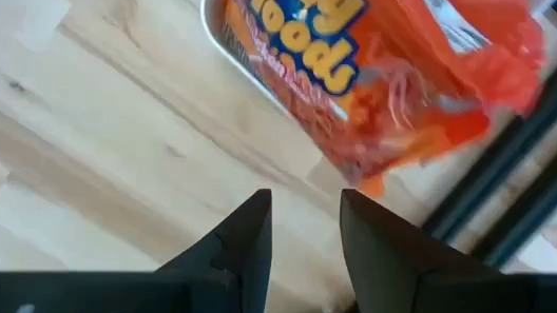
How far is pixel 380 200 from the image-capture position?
0.981 feet

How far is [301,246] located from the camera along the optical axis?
0.302 m

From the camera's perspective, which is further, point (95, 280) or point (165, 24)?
point (165, 24)

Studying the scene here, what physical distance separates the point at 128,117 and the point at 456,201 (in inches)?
11.10

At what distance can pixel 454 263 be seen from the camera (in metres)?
0.061

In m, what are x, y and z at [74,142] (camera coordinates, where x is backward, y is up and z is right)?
(-0.262, 0.011, -0.159)

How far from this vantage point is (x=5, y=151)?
25.8 cm

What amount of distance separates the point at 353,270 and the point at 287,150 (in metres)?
0.192

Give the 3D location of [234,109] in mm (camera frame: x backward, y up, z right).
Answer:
(-268, 38, -35)

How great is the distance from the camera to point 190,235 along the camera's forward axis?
0.289 metres

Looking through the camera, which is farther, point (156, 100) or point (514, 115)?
point (514, 115)

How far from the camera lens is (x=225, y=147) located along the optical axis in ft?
0.901

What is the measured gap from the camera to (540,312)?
0.118 feet

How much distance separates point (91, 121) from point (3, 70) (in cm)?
7.0

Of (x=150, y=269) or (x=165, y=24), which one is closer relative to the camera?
(x=165, y=24)

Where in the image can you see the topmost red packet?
(377, 50)

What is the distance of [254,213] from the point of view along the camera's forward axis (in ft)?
0.281

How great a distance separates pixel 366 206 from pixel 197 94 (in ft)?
0.661
